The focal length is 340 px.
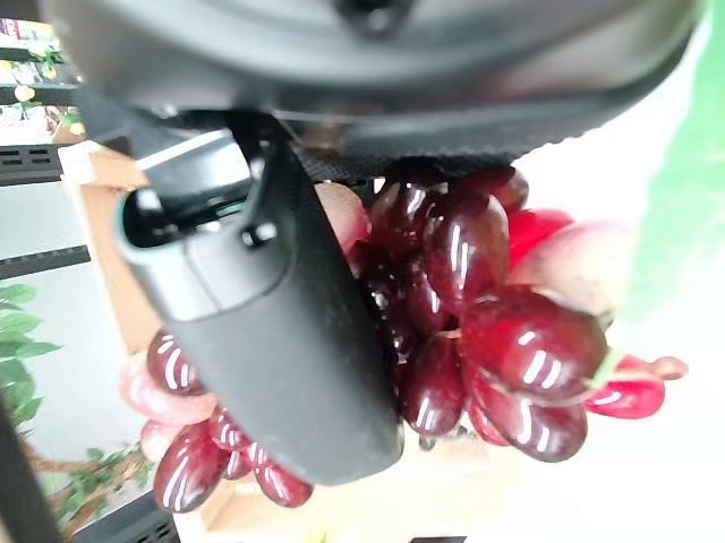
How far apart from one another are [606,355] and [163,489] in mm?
126

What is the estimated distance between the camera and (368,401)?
83 millimetres

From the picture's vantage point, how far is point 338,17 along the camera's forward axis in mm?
42

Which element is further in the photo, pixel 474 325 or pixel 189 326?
pixel 474 325

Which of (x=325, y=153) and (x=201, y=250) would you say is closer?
(x=201, y=250)

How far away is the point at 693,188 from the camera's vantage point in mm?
146

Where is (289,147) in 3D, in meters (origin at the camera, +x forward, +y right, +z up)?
(0.060, -0.012, 0.024)

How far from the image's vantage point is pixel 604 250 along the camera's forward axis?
3.71 inches

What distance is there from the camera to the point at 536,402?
0.077 m

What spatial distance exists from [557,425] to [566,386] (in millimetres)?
20

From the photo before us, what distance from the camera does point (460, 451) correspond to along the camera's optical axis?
1.249 feet

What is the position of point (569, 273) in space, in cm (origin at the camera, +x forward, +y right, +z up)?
(9.5, 5.9, 0.3)

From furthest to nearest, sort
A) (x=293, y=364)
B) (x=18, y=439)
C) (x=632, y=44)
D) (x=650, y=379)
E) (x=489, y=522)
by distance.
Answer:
(x=489, y=522) > (x=18, y=439) > (x=650, y=379) > (x=293, y=364) > (x=632, y=44)

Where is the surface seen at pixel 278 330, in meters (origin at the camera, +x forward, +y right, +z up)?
(0.060, -0.015, -0.009)

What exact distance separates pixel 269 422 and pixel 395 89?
0.067 m

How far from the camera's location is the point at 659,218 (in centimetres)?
14.5

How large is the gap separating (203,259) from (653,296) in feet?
0.478

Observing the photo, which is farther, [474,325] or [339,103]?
[474,325]

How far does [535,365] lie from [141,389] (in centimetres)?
10.6

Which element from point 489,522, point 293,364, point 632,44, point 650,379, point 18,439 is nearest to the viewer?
point 632,44

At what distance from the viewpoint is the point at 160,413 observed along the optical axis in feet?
0.334

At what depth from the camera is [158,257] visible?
0.050 meters

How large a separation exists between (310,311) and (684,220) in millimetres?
170
